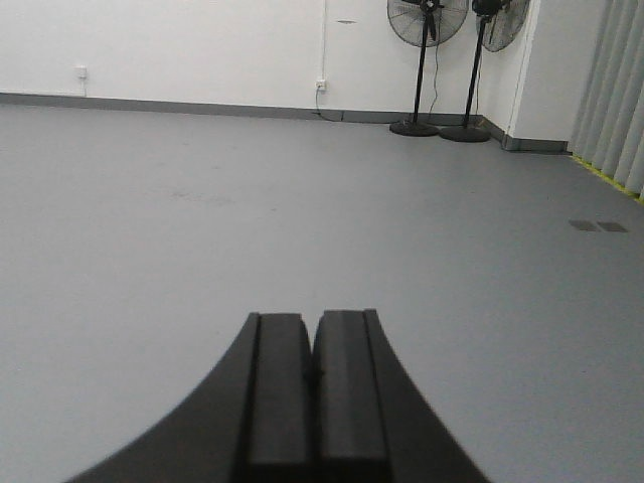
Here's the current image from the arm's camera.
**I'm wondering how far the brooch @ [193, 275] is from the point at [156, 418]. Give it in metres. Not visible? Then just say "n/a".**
n/a

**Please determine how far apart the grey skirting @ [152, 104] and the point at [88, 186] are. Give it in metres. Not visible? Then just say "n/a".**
1.74 metres

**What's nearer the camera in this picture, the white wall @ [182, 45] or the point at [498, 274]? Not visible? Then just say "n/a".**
the point at [498, 274]

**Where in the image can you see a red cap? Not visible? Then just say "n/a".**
n/a

